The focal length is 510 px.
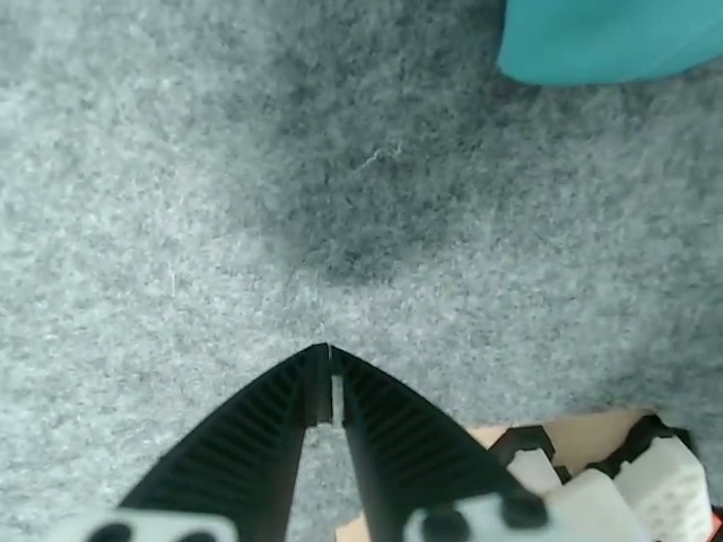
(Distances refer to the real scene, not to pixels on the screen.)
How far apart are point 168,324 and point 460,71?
0.097 m

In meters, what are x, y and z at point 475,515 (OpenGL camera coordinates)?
(0.017, -0.035, -0.075)

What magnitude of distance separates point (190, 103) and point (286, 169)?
0.025 meters

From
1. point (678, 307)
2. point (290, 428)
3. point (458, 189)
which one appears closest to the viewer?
point (290, 428)

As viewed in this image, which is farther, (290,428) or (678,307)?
(678,307)

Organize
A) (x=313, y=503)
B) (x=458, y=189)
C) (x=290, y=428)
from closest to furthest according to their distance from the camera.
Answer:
(x=290, y=428)
(x=458, y=189)
(x=313, y=503)

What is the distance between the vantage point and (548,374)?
16.3cm

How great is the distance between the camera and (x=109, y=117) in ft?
0.360

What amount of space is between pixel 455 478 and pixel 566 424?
121 millimetres

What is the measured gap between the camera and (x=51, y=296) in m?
0.129

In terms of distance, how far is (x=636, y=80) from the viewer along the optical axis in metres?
0.123

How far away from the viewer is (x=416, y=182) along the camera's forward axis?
12.7cm

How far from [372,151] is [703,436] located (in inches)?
6.45

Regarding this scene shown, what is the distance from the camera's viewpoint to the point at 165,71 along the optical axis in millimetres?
107

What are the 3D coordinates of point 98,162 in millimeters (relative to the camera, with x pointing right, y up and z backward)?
(-58, 25, -114)

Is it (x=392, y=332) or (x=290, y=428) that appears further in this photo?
(x=392, y=332)

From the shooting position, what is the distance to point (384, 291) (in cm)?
14.1

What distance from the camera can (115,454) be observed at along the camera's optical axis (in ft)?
0.523

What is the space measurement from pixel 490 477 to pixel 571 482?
121mm

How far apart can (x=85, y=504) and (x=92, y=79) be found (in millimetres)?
136

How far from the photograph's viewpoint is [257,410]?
0.104 metres

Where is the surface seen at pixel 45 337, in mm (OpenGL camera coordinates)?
(-83, -17, -135)
